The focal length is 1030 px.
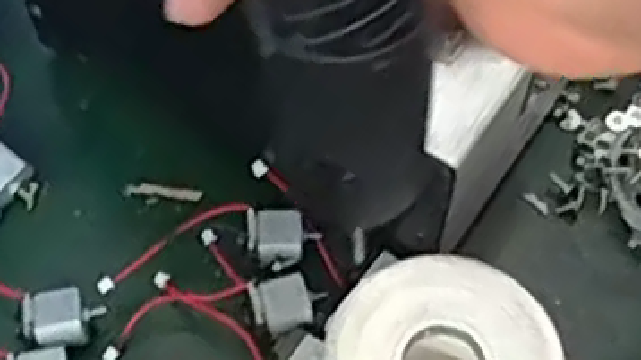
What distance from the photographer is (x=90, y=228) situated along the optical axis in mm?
382

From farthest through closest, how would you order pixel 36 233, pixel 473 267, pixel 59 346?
1. pixel 36 233
2. pixel 59 346
3. pixel 473 267

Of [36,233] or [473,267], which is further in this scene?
[36,233]

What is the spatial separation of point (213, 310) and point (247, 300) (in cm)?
1.2

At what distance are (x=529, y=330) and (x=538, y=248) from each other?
8.4 cm

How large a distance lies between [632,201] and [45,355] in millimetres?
208

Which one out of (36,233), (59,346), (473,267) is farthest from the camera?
(36,233)

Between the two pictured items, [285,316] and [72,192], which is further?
[72,192]

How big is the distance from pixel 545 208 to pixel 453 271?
91mm

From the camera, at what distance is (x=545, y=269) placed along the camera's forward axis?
1.193ft

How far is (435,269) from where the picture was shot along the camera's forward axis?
0.294m

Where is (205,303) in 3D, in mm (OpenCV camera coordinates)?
(-38, 41, 342)

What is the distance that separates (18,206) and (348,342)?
6.06 inches

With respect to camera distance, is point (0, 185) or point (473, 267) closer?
point (473, 267)

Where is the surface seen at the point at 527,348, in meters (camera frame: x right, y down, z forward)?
(0.056, 0.046, 0.284)

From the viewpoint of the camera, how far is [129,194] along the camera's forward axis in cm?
38.2

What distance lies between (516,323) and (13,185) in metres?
0.191

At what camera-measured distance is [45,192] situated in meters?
0.380

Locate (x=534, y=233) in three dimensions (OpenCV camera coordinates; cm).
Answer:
(7.5, 1.9, 36.8)

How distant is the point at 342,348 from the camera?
28.6 centimetres

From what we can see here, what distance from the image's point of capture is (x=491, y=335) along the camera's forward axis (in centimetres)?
28.5

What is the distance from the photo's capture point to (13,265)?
1.242ft

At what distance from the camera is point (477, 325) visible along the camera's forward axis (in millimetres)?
287
